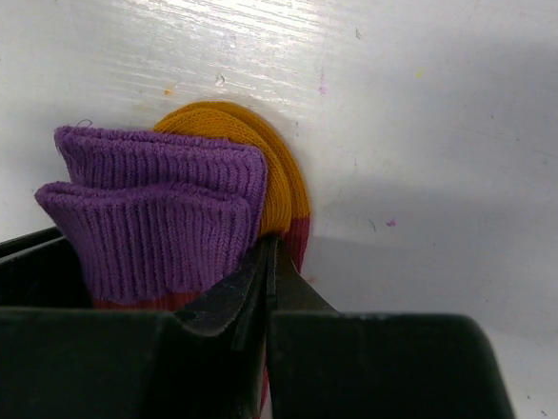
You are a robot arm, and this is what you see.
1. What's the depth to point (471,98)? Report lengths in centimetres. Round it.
12 centimetres.
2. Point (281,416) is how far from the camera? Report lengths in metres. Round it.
0.03 metres.
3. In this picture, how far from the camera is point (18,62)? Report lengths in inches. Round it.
6 inches.
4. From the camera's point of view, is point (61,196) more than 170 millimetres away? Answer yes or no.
No.
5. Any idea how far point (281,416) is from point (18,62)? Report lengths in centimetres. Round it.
18 centimetres.
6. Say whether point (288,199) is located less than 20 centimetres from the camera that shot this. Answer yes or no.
Yes.
